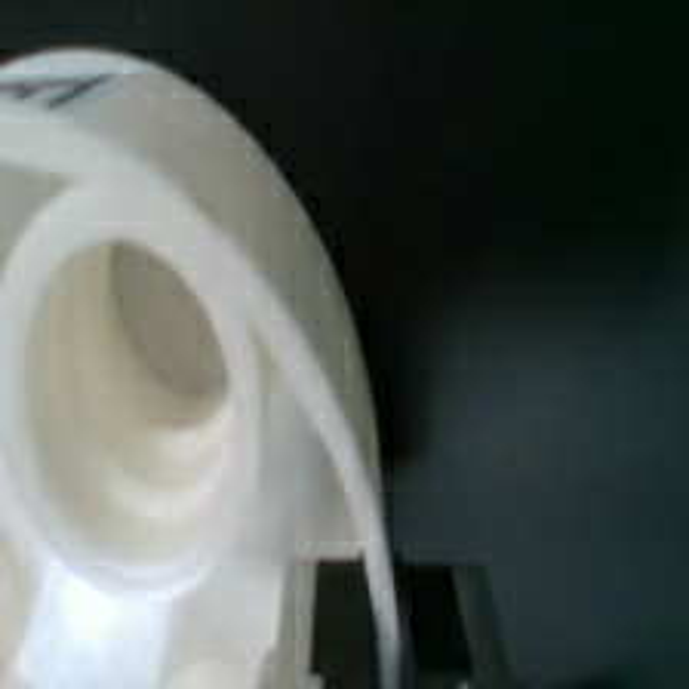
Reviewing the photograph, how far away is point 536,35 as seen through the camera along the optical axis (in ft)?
0.264

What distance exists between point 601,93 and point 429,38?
3.0 centimetres

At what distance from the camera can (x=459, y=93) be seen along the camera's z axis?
3.23 inches

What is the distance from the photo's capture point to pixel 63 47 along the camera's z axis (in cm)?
7.6

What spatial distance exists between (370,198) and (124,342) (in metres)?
0.043

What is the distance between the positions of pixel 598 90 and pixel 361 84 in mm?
40

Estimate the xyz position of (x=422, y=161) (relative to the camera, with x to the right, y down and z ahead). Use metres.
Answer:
(0.013, -0.017, 0.084)

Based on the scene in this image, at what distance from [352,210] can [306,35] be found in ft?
0.059

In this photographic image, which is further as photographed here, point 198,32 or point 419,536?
point 419,536

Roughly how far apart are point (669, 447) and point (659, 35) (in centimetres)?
4.6

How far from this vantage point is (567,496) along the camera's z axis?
101 millimetres

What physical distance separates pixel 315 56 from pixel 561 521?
7.2 cm

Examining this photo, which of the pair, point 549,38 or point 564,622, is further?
point 564,622

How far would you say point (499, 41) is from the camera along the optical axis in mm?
80

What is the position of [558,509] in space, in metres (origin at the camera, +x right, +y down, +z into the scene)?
(0.043, 0.020, 0.101)

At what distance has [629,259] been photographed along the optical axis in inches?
3.53

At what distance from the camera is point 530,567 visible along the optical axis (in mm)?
104

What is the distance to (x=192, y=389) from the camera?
0.259 ft

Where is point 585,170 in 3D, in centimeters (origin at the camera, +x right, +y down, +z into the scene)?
(4.1, -1.7, 8.6)

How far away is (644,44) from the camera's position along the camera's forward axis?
0.081 m

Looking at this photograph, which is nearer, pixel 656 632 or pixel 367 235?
pixel 367 235
